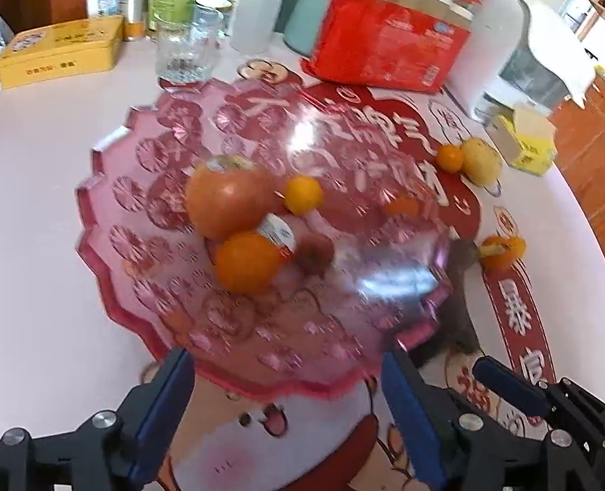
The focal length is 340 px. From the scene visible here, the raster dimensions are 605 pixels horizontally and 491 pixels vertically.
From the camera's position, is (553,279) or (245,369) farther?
(553,279)

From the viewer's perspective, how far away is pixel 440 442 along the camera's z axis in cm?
6.7

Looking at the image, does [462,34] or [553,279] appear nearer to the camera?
[553,279]

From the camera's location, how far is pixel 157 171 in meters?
0.247

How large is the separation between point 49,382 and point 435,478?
24.0cm

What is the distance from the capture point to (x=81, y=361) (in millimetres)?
188

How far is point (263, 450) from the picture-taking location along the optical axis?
0.198 meters

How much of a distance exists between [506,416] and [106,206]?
0.405 m

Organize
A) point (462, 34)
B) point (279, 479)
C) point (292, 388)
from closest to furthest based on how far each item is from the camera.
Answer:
point (292, 388) < point (279, 479) < point (462, 34)

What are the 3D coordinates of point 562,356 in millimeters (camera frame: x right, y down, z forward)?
(358, 142, 338)

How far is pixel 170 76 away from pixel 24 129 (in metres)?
0.194

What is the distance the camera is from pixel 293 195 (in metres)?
0.287

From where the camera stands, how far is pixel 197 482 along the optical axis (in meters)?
0.173

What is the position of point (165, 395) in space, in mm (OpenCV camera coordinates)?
(-39, 42, 83)

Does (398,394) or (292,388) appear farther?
(292,388)

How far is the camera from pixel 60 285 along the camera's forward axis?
210 mm

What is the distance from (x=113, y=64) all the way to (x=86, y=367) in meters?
0.387

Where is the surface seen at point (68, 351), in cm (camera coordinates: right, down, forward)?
(-16.6, 7.3, 18.8)

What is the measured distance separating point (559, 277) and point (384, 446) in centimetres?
41.4

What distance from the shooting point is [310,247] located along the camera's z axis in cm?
29.3

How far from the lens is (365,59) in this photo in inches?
17.09

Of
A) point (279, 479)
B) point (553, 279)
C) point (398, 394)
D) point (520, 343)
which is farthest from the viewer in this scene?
point (553, 279)

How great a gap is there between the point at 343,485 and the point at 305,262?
0.183 metres
